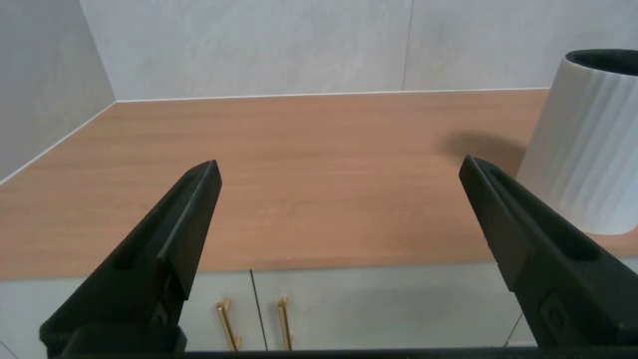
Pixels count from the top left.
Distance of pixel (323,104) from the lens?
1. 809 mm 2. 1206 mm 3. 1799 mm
1
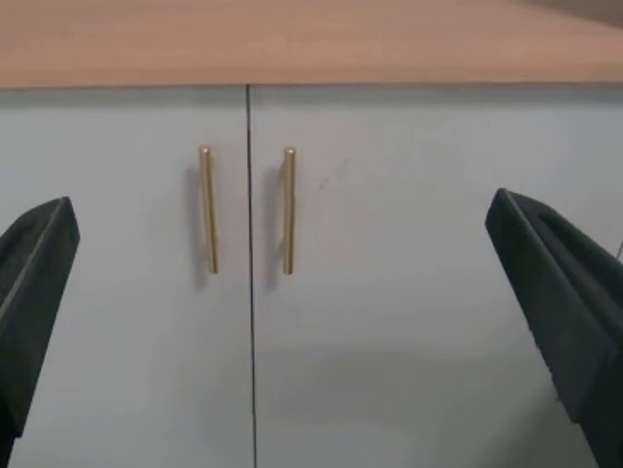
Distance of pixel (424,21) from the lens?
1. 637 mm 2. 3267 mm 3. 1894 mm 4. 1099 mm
1
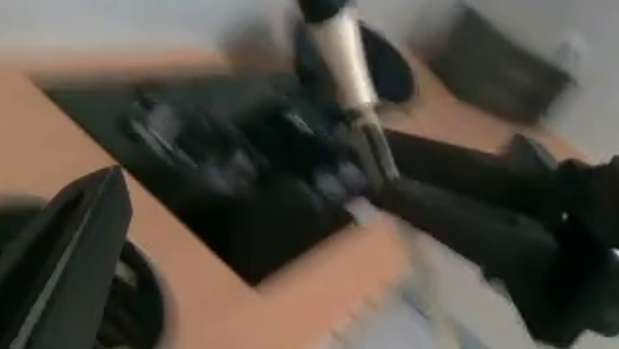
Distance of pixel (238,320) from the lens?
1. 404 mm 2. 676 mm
2
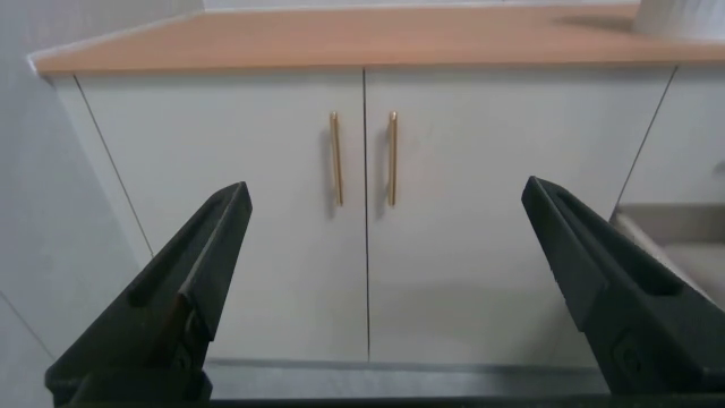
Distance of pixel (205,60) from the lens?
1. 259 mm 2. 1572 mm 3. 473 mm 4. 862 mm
3
